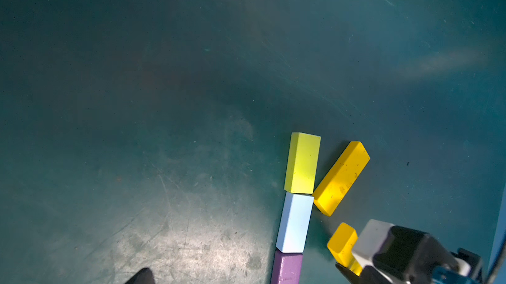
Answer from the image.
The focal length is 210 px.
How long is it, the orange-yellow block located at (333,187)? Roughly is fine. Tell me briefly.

Best guess, 9 centimetres.

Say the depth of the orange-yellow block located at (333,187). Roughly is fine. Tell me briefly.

The camera is 24 centimetres from the orange-yellow block located at (333,187).

